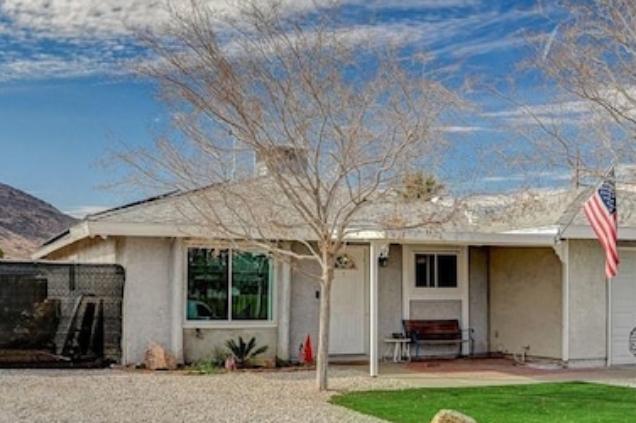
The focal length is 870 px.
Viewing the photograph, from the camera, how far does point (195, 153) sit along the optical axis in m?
12.5

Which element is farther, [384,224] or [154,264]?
[154,264]

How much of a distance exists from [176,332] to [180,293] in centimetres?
67

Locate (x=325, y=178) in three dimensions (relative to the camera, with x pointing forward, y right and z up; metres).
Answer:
(12.00, 0.11, 0.45)

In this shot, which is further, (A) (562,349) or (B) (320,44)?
(A) (562,349)

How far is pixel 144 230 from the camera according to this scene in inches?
557

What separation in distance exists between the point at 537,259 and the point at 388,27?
6.32 meters

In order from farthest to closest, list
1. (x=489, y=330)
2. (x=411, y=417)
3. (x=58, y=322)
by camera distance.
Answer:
(x=489, y=330)
(x=58, y=322)
(x=411, y=417)

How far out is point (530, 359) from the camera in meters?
16.3

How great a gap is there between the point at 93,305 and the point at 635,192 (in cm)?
881

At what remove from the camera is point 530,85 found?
10.4 metres

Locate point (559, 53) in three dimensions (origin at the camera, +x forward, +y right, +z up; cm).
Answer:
(990, 274, 179)

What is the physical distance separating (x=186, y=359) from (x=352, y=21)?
21.3ft

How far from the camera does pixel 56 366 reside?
565 inches

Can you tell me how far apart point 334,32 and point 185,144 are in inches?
103

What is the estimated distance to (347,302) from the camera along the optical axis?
53.1 ft

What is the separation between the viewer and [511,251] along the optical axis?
1712cm

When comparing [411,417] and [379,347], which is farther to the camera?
[379,347]

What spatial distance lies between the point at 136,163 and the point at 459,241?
5.59 m

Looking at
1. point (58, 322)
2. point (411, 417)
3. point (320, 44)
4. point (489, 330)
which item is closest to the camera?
point (411, 417)

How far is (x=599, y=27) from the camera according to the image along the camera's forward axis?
9796 millimetres

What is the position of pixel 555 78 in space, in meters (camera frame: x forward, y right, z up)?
(9.95, 2.72, 1.51)

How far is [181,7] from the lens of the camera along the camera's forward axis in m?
11.6
